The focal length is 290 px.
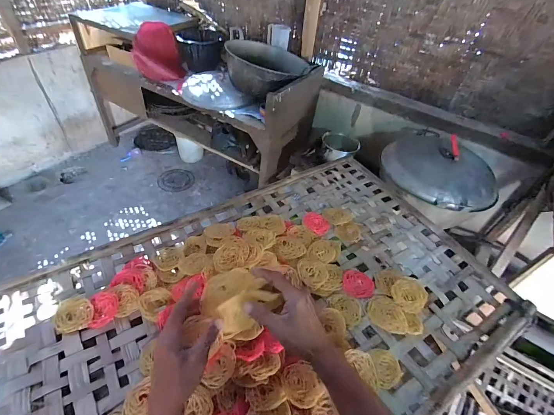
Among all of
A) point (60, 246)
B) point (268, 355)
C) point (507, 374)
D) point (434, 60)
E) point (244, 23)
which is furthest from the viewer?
point (244, 23)

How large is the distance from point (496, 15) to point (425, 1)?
0.270 metres

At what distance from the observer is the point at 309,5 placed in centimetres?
143.2

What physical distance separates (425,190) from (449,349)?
0.613 m

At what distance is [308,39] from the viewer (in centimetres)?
154.9

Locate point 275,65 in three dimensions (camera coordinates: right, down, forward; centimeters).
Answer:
(-0.9, -78.0, 156.8)

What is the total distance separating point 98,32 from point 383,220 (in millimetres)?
2000

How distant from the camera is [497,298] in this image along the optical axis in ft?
2.210

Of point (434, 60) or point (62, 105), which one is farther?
point (62, 105)

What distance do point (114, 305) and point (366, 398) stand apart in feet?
1.531

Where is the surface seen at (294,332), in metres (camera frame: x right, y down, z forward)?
(0.023, 0.169, 0.407)

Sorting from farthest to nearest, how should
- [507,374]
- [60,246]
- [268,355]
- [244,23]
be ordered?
1. [244,23]
2. [60,246]
3. [507,374]
4. [268,355]

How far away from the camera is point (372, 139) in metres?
1.616

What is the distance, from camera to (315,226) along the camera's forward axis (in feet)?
2.485

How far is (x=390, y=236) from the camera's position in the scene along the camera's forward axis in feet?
2.491

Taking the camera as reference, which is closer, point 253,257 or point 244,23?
point 253,257

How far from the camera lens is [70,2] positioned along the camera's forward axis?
5.373 ft

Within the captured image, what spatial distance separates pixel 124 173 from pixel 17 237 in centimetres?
70.9

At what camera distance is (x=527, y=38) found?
3.690 ft

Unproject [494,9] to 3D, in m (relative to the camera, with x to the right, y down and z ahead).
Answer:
(0.836, -0.767, 1.138)

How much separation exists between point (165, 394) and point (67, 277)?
1.276ft

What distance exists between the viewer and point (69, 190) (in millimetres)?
1850
